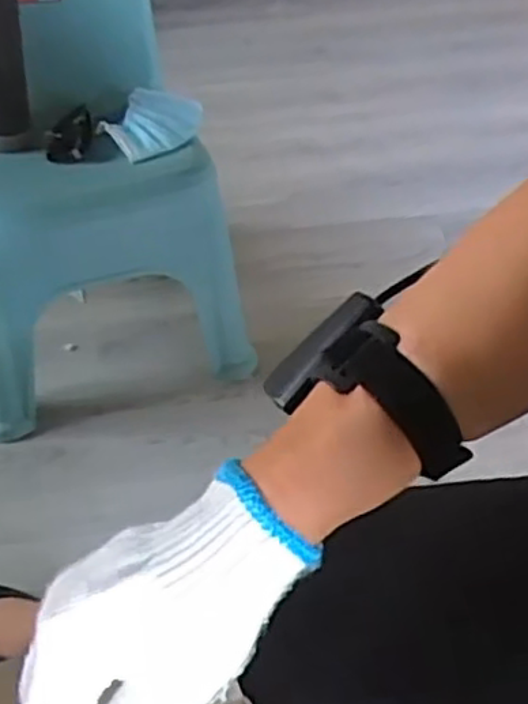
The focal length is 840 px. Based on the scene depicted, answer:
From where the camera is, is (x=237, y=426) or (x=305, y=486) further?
(x=237, y=426)

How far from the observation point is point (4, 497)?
3.409ft

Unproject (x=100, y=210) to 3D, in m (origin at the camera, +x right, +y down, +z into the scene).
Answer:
(-0.200, -0.171, 1.012)

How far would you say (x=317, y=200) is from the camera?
1.606 metres

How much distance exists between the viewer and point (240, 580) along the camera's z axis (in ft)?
1.120

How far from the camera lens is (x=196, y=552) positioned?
34.0 centimetres

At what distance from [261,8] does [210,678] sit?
2425mm

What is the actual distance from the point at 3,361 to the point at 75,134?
12.38 inches

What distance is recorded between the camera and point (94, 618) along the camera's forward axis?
33.9 centimetres

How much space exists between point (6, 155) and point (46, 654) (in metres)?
0.885

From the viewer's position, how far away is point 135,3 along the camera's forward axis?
1.146 metres

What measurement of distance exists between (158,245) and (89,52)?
0.319 metres

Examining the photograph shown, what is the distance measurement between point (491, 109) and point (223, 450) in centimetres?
117.7

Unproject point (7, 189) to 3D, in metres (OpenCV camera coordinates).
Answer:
(-0.317, -0.199, 1.022)

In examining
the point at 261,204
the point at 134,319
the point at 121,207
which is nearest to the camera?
the point at 121,207

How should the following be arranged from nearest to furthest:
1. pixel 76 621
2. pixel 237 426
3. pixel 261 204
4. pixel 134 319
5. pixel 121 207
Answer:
pixel 76 621
pixel 121 207
pixel 237 426
pixel 134 319
pixel 261 204

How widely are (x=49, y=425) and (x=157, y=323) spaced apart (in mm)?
278

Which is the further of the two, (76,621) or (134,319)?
(134,319)

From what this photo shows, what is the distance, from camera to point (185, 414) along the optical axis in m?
1.183

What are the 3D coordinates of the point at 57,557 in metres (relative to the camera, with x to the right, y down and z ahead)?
(-0.243, 0.241, 0.972)

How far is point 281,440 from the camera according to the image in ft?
1.207

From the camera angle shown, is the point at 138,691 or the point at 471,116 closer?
the point at 138,691

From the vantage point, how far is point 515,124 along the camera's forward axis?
1.876m
